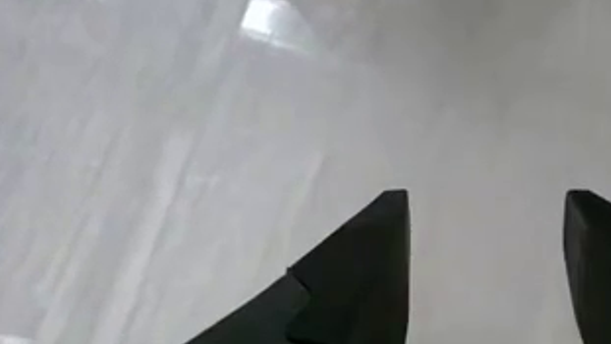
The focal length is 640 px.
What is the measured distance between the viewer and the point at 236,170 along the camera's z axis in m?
0.420

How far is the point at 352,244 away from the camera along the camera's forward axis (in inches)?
3.32

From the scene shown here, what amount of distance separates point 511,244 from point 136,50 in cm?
28.0

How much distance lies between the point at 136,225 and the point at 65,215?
0.040m

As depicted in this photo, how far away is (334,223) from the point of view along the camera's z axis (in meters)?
0.412

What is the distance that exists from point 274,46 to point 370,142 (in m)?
0.095

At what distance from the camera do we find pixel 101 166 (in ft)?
1.370

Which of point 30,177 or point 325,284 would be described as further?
point 30,177

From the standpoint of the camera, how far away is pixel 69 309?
0.393 meters

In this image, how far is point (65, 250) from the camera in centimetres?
40.2

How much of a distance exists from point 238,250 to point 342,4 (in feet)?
0.617

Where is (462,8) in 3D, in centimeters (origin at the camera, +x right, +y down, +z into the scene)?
(11.8, -12.3, 46.2)

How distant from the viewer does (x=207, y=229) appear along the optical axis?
1.339 feet

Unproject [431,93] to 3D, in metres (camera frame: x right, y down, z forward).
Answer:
(0.089, -0.055, 0.441)

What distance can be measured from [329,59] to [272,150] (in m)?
0.076

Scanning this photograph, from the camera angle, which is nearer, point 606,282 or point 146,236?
point 606,282

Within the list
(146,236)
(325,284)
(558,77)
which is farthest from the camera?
(558,77)

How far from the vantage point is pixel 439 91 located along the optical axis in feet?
1.448

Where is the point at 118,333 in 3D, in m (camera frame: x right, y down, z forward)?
(-0.102, 0.089, 0.390)

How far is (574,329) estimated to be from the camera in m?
0.395

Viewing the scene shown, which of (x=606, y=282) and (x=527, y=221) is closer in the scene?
(x=606, y=282)

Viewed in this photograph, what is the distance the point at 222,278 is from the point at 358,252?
32.7cm

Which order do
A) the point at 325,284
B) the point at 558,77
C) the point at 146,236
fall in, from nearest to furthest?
the point at 325,284, the point at 146,236, the point at 558,77
